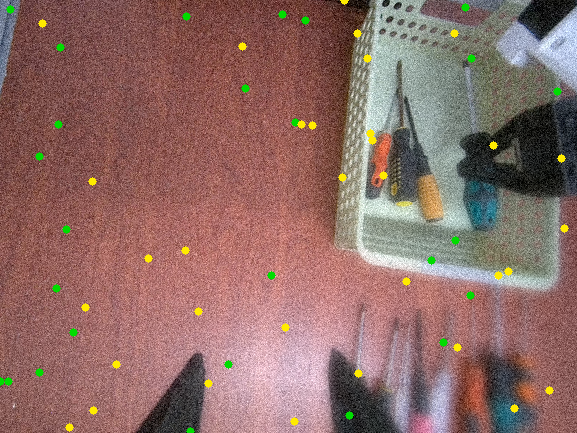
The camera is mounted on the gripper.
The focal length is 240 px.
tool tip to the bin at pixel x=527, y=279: 0.288 m.
